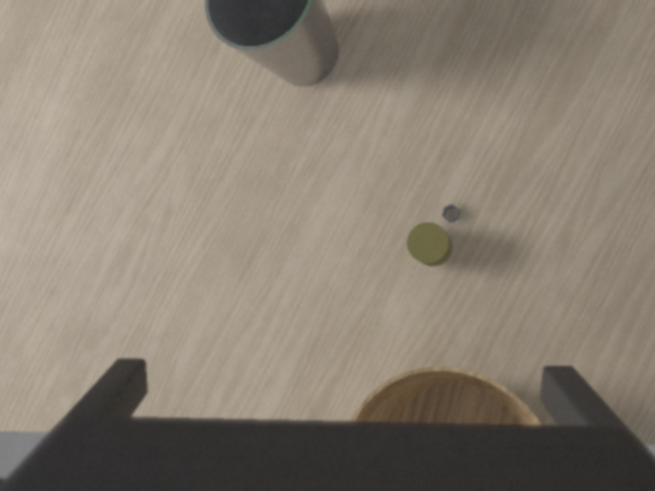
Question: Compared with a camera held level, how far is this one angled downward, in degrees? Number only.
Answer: 71

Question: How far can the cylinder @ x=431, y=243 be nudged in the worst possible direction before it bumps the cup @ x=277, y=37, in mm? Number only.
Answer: 159

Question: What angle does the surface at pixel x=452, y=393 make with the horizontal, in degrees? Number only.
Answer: 0

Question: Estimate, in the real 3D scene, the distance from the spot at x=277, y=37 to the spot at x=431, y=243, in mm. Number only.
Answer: 241

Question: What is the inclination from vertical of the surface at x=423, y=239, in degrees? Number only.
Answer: 90

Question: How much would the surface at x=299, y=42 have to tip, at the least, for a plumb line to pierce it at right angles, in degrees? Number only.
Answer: 83

